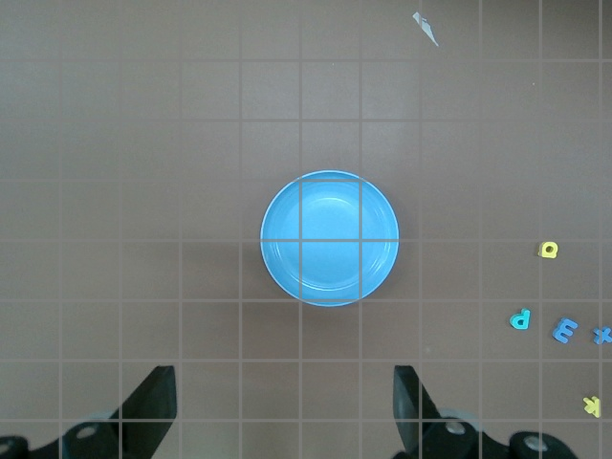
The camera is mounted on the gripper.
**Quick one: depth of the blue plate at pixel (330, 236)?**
approximately 21.5in

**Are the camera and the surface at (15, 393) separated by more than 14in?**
yes

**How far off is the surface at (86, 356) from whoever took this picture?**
approximately 22.9in

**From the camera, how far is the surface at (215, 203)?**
approximately 21.4in

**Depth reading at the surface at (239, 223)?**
approximately 21.6in

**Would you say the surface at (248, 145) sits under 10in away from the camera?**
no

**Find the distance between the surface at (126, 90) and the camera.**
approximately 20.4in

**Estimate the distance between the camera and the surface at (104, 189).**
approximately 21.3in

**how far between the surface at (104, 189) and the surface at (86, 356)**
approximately 10.5in

